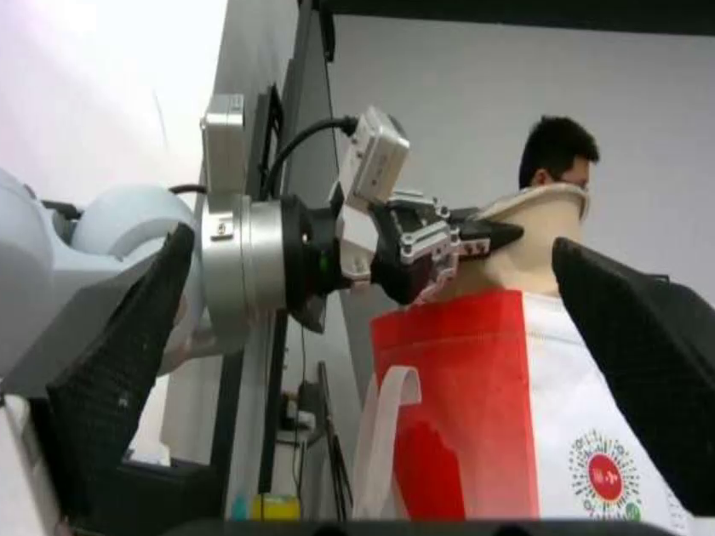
Depth-wise, of the bag at (478, 402) and the point at (338, 500), the nearer is the bag at (478, 402).
Between the point at (231, 339) and the point at (634, 222), the nearer to the camera turns out to be the point at (231, 339).
In camera coordinates, the point at (607, 84) has a depth of 3.1 m.
From where the picture was taken, the point at (440, 6) is about 3.3 m away.
